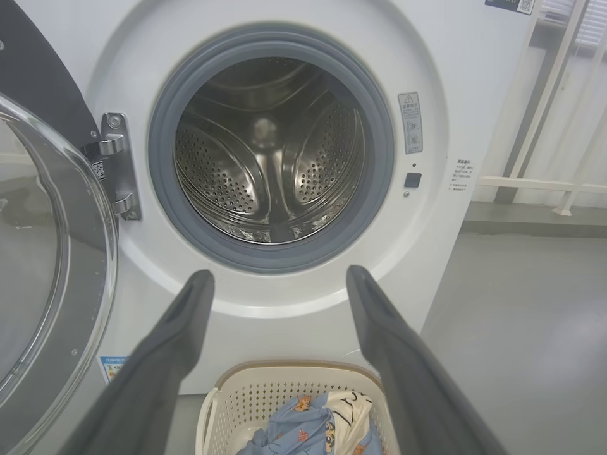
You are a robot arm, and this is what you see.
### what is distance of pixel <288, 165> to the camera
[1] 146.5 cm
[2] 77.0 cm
[2]

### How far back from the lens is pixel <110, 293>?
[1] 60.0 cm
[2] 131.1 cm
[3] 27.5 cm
[3]

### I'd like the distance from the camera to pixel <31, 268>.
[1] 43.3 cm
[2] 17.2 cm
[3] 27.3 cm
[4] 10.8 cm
[3]

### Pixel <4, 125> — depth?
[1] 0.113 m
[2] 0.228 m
[2]

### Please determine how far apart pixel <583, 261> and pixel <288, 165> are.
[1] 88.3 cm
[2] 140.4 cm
[2]

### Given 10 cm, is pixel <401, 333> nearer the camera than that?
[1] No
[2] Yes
[2]

